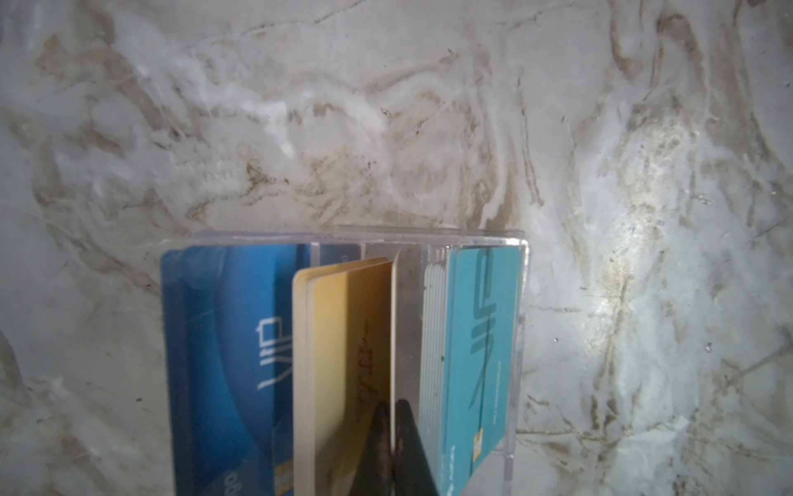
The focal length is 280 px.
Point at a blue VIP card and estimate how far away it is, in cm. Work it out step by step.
Location: (483, 269)
Edges: (475, 469), (485, 247)
Apparent size = sqrt((485 - 475)**2 + (469 - 247)**2) = 222 px
Physical size ~ 8.3 cm
Distance from the camera = focal length * physical size / apparent size = 280 * 8.3 / 222 = 10.5 cm
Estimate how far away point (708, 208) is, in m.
0.12
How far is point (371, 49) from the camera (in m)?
0.13
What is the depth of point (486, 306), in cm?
10.4
